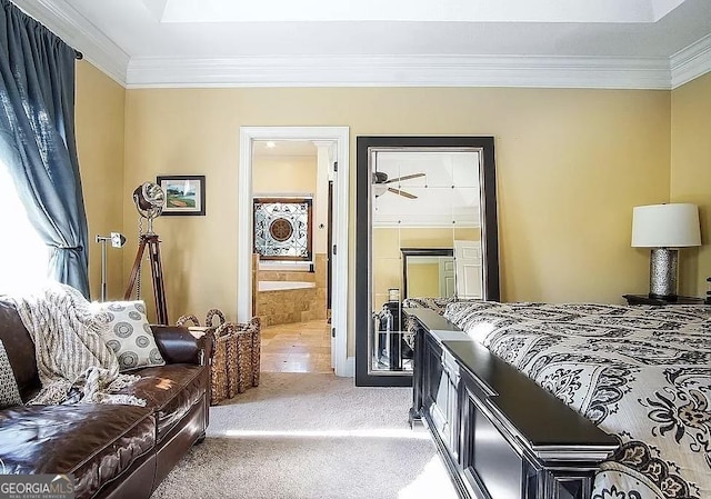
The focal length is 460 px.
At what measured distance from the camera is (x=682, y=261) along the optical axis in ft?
12.1

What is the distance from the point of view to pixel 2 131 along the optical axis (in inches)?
94.0

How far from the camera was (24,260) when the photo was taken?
278 cm

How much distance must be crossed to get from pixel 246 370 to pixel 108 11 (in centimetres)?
265

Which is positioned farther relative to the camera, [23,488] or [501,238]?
[501,238]

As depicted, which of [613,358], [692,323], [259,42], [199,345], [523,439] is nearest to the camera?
[523,439]

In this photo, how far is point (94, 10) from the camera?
3.00 m

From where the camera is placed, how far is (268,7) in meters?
3.11

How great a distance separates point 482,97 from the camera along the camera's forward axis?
149 inches

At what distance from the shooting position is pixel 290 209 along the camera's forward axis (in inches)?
321

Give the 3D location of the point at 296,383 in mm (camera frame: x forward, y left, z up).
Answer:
(3621, 470, -1064)

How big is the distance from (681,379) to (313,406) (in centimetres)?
244

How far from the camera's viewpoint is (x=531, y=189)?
12.4ft

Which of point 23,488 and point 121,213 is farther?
point 121,213

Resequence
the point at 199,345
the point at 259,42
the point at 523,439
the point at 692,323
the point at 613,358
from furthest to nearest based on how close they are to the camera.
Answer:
the point at 259,42 → the point at 199,345 → the point at 692,323 → the point at 613,358 → the point at 523,439

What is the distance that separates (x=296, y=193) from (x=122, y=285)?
4509 millimetres

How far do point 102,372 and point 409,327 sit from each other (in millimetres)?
2302

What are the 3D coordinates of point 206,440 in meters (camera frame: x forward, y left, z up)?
(2.54, 0.83, -1.06)

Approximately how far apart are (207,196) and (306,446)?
2.25 meters

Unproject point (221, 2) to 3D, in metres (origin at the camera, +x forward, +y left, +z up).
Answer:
(3.13, 0.92, 1.69)

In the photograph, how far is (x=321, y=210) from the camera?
7.64 metres

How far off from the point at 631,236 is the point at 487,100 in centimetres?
162

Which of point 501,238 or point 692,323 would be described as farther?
point 501,238
